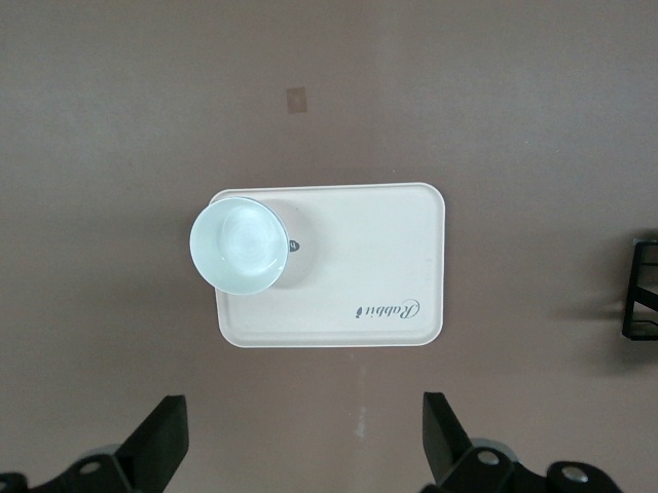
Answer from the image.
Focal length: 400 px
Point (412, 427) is 0.00 m above the table.
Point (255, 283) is 0.04 m above the table.
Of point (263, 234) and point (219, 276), point (263, 234) is lower.
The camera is 0.52 m above the table.
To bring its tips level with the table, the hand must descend 0.37 m.
